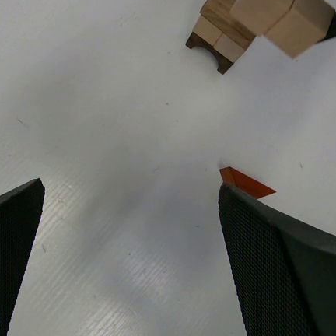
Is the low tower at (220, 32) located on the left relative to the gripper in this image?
nope
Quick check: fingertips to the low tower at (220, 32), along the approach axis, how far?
I'd say 21.4cm.
